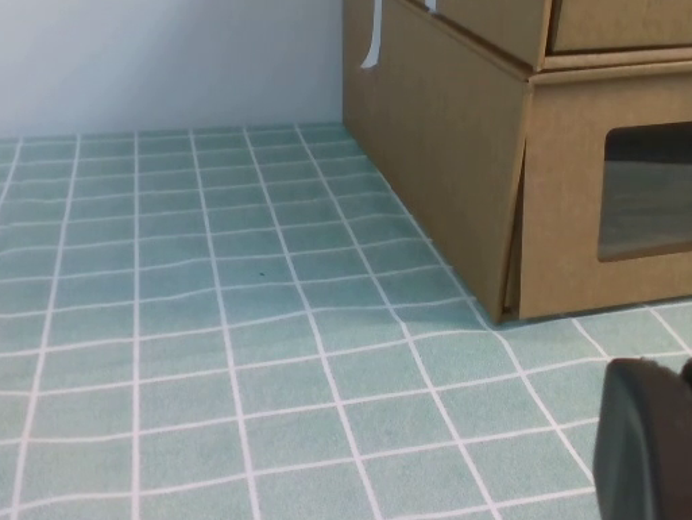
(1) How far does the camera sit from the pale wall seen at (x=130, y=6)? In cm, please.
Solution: 63 centimeters
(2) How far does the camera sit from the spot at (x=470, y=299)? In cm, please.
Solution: 46 centimeters
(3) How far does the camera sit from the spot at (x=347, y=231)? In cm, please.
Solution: 53 centimeters
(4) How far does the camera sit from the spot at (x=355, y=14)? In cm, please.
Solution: 62 centimeters
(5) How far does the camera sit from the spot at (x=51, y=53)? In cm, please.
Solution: 63 centimeters
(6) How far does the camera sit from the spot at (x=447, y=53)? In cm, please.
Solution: 46 centimeters
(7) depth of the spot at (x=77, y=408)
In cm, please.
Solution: 38 centimeters
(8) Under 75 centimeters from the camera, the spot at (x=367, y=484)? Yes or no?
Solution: Yes
